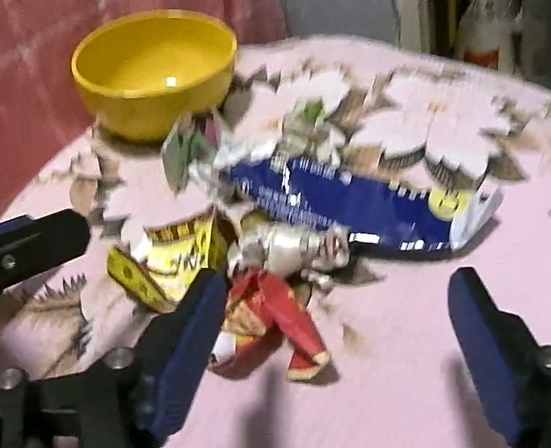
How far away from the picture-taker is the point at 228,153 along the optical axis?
0.803 feet

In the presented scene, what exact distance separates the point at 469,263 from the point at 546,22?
1119 mm

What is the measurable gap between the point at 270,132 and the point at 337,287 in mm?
144

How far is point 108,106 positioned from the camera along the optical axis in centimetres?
26.8

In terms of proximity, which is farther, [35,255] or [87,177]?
[87,177]

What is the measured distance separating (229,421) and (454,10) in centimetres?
161.7

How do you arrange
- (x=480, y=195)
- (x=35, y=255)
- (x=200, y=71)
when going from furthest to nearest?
(x=200, y=71) > (x=480, y=195) > (x=35, y=255)

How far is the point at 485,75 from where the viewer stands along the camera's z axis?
0.292 metres

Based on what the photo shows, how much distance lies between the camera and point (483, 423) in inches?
5.03

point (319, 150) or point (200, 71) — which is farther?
point (200, 71)

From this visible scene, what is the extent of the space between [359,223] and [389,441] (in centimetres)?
11.1

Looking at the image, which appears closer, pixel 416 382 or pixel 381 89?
pixel 416 382

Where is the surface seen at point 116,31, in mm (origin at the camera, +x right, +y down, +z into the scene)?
(-153, -170, 325)

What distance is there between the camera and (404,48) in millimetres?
650

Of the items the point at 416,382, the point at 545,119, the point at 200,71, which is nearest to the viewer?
the point at 416,382

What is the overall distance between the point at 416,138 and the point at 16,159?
0.321 meters

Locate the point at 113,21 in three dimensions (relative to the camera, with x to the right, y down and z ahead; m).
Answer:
(-0.172, -0.197, 0.353)

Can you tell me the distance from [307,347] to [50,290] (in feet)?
0.511

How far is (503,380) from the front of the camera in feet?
0.230

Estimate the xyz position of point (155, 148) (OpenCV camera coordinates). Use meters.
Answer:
(-0.096, -0.057, 0.309)

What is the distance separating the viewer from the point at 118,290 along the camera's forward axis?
0.671ft

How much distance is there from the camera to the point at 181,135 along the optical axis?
10.39 inches

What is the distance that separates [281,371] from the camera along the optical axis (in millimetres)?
164
